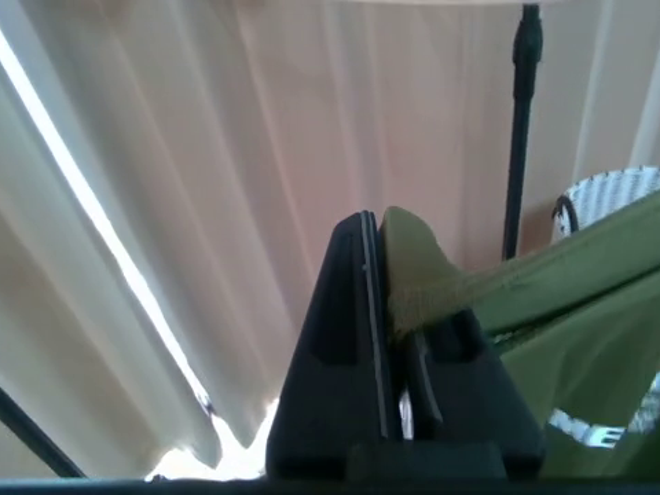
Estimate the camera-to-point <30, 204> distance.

around 55.8 cm

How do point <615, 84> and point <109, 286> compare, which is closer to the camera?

point <109, 286>

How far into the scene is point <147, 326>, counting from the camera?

around 71.4 cm

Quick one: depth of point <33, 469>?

around 80.6 cm

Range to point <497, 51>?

around 71.5 cm

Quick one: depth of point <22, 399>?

around 70.1 cm

